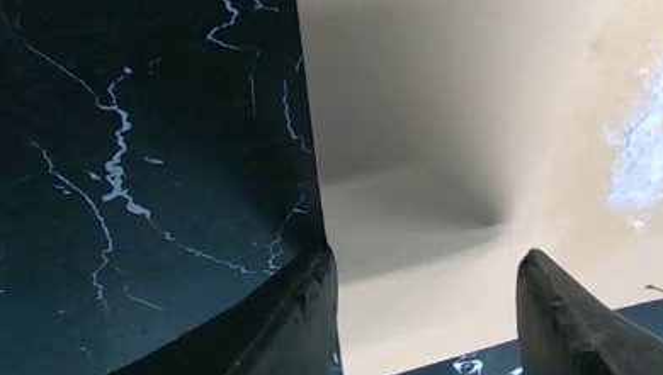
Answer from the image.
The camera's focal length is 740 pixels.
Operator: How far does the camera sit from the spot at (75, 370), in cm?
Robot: Approximately 16.5 centimetres
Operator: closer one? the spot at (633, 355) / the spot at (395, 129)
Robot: The spot at (633, 355)
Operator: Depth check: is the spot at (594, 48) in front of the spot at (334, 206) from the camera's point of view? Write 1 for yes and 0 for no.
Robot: 1
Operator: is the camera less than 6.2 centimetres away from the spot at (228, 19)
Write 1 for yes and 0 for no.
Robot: 0
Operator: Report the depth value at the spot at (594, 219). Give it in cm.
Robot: Approximately 16.7 centimetres
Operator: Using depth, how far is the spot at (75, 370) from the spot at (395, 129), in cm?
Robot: Approximately 9.2 centimetres
